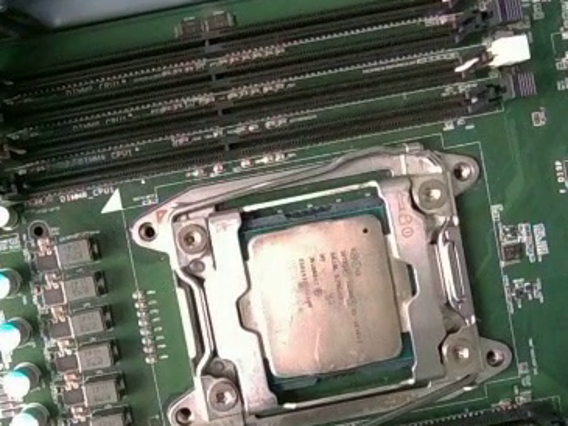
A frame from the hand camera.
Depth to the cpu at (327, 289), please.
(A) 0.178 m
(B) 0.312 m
(A)
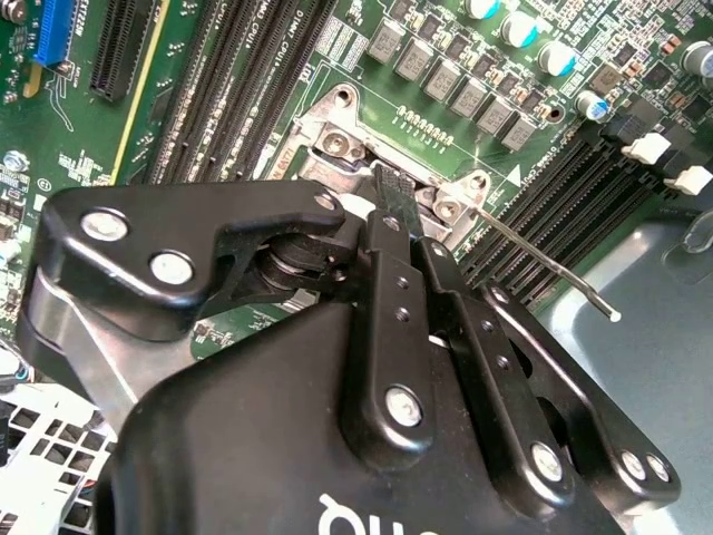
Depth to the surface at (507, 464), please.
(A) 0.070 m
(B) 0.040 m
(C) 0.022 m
(A)
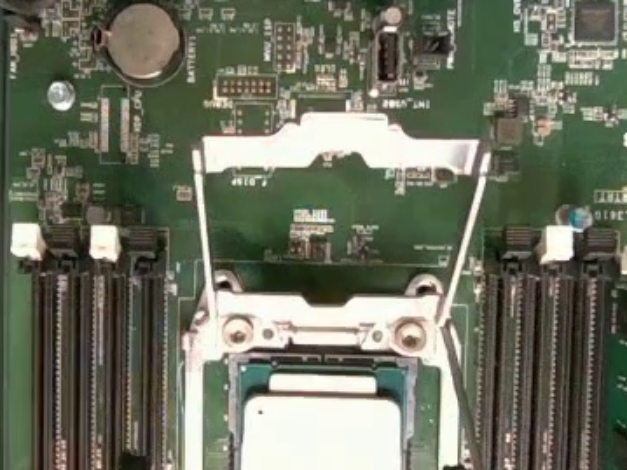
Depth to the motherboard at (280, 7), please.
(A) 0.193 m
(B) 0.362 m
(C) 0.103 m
(A)
